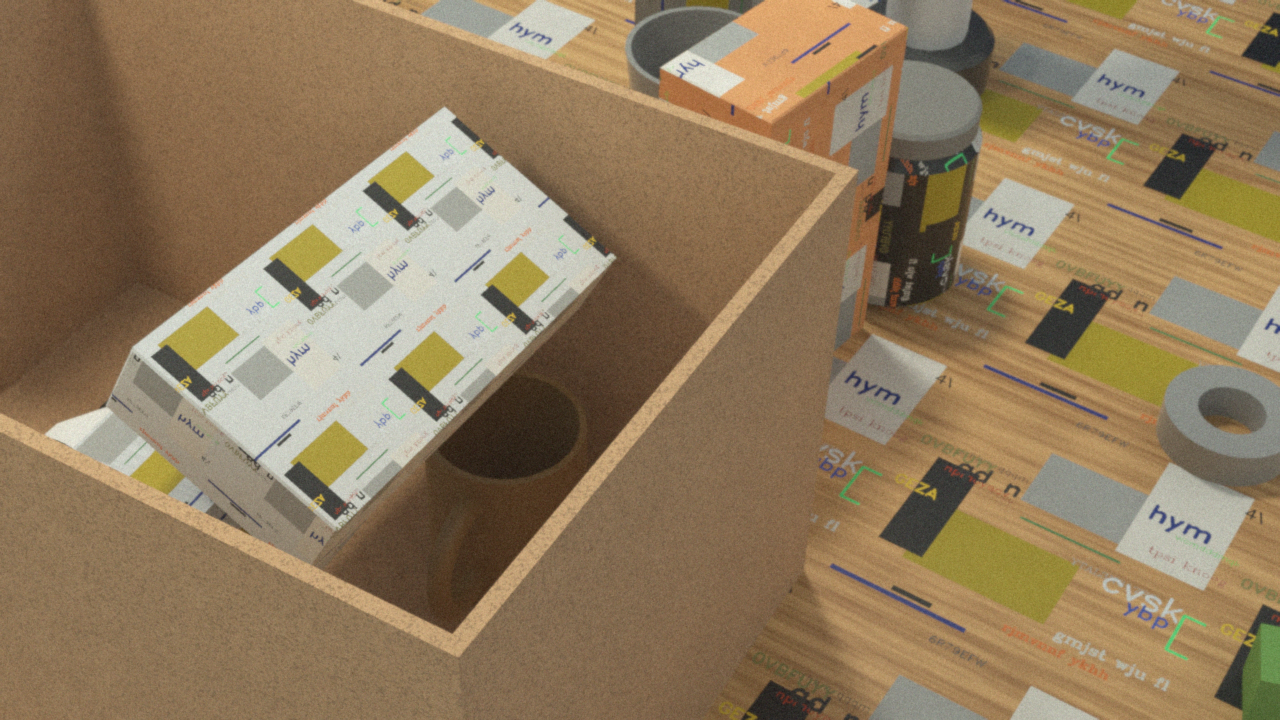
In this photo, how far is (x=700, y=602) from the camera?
707 mm

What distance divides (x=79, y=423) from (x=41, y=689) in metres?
0.176

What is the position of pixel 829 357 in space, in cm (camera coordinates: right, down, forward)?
(7.5, -0.1, 74.2)

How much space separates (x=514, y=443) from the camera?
827 mm

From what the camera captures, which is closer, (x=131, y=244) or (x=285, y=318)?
(x=285, y=318)

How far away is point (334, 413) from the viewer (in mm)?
627

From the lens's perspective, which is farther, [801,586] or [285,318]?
[801,586]

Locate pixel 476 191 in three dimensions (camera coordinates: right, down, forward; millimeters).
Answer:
(-62, -64, 712)

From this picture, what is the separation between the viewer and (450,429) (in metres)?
0.671

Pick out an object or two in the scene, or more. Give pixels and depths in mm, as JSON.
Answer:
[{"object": "box", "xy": [359, 338], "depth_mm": 649}]

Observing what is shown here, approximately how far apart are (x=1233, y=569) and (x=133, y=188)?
54.3 cm

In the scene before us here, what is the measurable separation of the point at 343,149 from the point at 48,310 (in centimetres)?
19.1

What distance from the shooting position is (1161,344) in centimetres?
95.1

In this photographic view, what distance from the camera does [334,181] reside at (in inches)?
32.66

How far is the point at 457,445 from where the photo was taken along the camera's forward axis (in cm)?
81.4

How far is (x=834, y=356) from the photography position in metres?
0.936

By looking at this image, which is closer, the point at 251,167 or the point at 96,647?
the point at 96,647

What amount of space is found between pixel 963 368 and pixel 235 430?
17.23 inches
